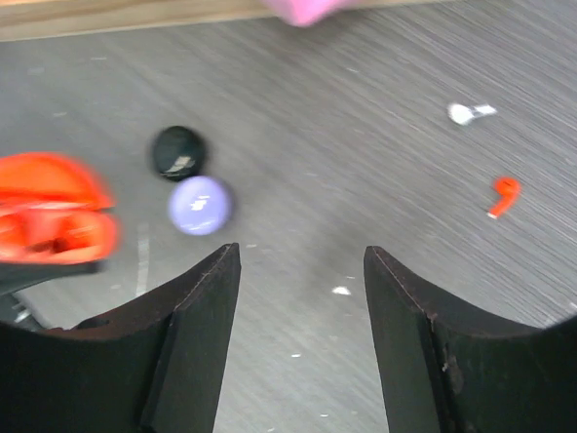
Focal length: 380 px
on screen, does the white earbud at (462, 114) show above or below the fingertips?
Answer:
above
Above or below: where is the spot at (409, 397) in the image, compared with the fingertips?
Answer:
below
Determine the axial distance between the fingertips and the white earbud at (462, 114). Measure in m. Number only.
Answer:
0.165
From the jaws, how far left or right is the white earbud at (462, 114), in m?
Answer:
0.124 to the right
